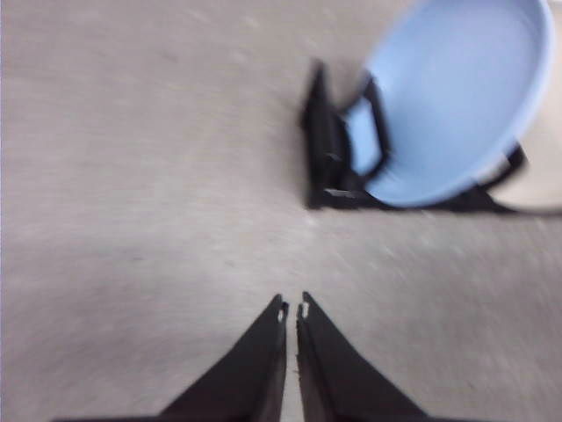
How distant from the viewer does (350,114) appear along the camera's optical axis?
16.46 inches

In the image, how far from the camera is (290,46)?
512 millimetres

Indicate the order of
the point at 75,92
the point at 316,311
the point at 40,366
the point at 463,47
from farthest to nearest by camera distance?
1. the point at 75,92
2. the point at 463,47
3. the point at 40,366
4. the point at 316,311

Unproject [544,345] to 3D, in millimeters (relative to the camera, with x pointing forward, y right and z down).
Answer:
(349, 220, 117)

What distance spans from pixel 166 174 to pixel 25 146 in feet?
0.41

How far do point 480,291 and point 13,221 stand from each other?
404 mm

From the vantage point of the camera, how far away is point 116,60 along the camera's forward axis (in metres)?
0.44

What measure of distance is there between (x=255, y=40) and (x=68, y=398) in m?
0.43

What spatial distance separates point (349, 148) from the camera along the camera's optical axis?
400 mm

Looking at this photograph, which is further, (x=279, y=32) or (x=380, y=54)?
(x=279, y=32)

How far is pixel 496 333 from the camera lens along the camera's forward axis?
0.35m

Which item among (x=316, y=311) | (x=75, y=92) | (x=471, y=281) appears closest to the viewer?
(x=316, y=311)

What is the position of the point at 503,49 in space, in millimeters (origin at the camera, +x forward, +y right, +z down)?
(306, 161, -123)

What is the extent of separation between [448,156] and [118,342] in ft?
0.97

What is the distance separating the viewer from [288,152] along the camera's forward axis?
0.42 metres

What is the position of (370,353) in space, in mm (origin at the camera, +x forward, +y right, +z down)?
(319, 62, 114)

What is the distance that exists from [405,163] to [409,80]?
0.289 feet

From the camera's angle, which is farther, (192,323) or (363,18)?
(363,18)

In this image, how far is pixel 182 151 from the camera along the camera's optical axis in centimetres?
39.1

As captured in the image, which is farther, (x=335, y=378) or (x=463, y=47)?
(x=463, y=47)

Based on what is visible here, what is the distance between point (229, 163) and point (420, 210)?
7.81 inches

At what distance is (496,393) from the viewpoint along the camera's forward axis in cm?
31.9

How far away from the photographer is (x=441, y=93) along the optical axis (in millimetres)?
362
